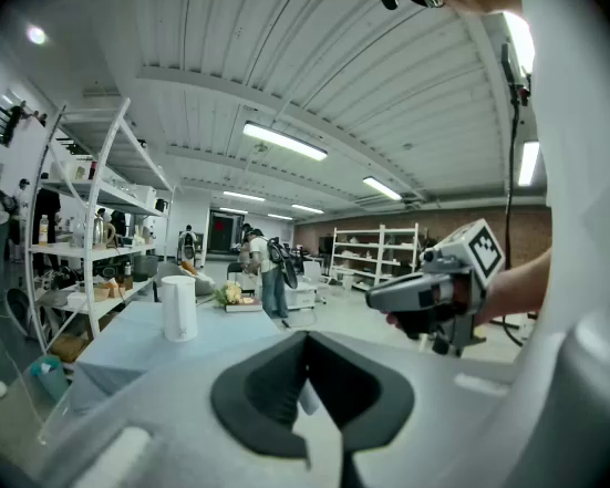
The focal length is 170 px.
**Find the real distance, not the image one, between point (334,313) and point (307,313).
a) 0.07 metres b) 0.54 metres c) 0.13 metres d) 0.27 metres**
b) 0.54 metres

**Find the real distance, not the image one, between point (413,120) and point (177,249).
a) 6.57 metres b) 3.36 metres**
a) 6.57 metres

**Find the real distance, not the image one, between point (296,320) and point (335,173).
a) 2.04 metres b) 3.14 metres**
b) 3.14 metres

